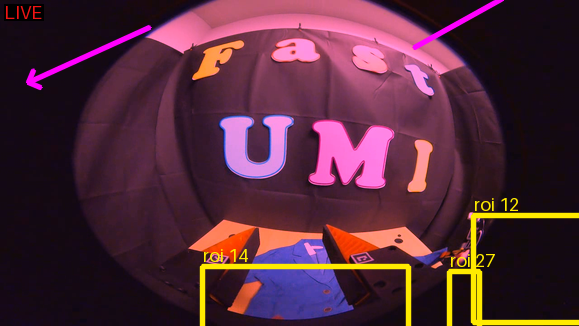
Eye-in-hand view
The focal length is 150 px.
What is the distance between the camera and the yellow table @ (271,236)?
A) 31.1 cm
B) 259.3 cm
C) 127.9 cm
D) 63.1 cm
D)
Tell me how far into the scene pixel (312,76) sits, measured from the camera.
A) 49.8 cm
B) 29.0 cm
A)
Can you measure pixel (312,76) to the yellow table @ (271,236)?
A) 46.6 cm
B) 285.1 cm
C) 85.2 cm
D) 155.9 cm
C)
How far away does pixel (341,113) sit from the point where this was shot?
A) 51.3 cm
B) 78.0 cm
A)
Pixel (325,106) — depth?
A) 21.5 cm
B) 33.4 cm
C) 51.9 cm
C)
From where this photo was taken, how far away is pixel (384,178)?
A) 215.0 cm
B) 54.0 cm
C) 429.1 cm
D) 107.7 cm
B)
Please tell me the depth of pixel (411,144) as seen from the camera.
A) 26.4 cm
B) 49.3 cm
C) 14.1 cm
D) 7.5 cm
B)
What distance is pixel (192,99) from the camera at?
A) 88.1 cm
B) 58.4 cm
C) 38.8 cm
B)
